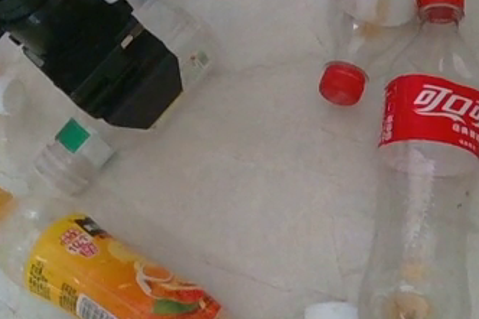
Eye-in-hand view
**Question:** 1.3 centimetres of clearance, enough for the red cap located at (342, 85)? (yes/no)
**Answer:** No

**Question:** Is it the white bottle cap located at (326, 318) or the red cap located at (342, 85) that's farther from the camera? Use a full sentence.
**Answer:** As for the white bottle cap located at (326, 318) and the red cap located at (342, 85), the farther away is the red cap.

